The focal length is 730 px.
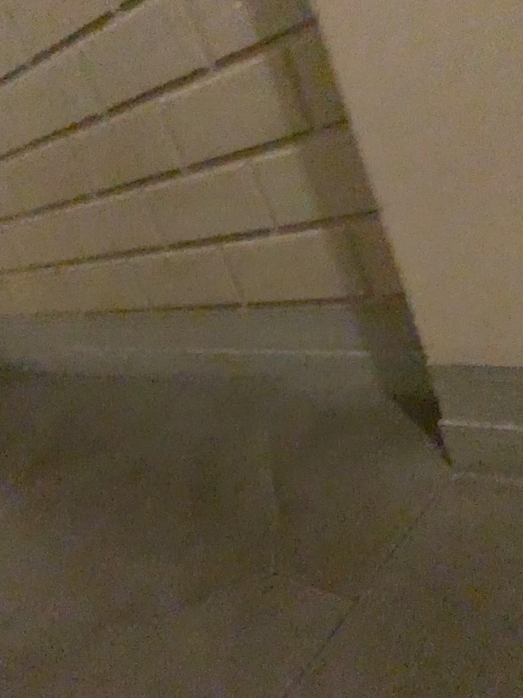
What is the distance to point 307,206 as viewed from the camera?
2361 millimetres

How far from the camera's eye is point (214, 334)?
3.08 meters

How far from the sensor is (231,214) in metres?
2.63

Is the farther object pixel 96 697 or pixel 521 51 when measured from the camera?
pixel 96 697

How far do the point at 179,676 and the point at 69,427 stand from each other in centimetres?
194

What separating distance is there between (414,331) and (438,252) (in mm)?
309

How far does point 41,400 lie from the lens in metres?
4.01

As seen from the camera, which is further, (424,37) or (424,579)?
(424,579)

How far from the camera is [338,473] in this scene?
7.41ft

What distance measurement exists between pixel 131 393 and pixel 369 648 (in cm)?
220

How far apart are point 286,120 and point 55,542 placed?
5.30 feet

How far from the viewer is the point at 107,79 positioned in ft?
8.69

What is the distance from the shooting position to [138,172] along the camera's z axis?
284 centimetres

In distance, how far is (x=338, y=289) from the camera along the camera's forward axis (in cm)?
248

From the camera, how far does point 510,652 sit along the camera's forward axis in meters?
1.44

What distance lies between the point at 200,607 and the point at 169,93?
165 centimetres

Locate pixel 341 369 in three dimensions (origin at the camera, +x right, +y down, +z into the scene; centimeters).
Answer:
(29, 7, 264)

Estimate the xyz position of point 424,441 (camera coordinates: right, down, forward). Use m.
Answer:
(0.50, 0.28, 2.24)

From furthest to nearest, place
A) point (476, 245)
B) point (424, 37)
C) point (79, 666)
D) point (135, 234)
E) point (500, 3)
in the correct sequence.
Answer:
1. point (135, 234)
2. point (79, 666)
3. point (476, 245)
4. point (424, 37)
5. point (500, 3)

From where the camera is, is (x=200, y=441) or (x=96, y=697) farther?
(x=200, y=441)

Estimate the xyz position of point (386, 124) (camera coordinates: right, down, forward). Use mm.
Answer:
(277, -497, 1628)

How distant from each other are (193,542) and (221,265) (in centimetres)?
109

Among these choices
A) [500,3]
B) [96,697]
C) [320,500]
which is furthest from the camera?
[320,500]
